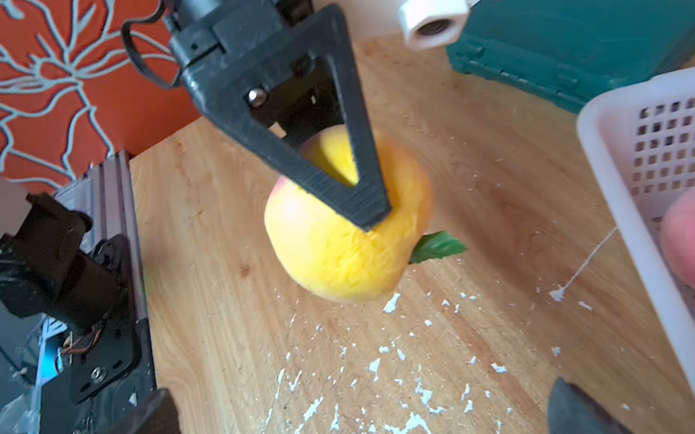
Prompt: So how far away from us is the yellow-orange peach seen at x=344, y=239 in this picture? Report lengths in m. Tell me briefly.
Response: That's 0.16 m.

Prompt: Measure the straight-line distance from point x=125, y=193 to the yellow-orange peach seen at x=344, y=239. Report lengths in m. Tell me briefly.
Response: roughly 0.56 m

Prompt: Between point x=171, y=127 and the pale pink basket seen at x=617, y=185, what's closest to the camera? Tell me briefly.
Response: The pale pink basket seen at x=617, y=185.

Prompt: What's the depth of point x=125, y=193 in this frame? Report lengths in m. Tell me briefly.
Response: Point x=125, y=193 sits about 0.60 m away.

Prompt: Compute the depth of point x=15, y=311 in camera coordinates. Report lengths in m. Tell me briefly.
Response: Point x=15, y=311 sits about 0.39 m away.

